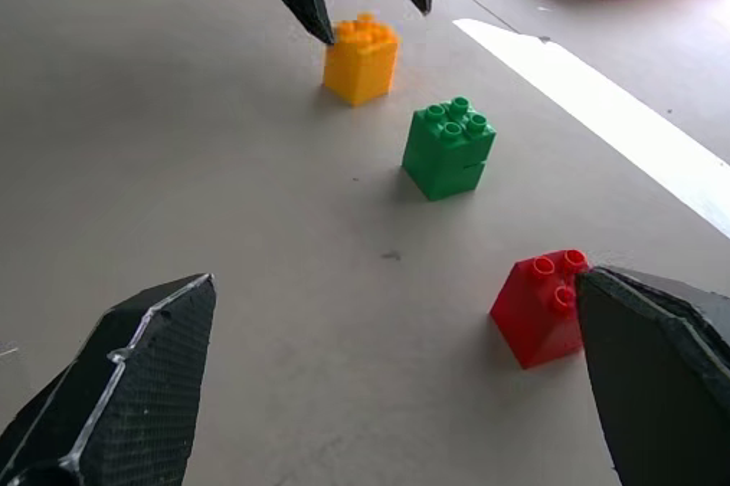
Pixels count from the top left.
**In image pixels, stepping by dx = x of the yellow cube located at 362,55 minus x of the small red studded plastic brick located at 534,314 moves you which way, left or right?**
Left

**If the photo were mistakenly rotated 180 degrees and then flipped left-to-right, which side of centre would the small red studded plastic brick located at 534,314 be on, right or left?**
Right

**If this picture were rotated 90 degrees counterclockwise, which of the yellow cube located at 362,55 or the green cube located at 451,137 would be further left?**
The yellow cube

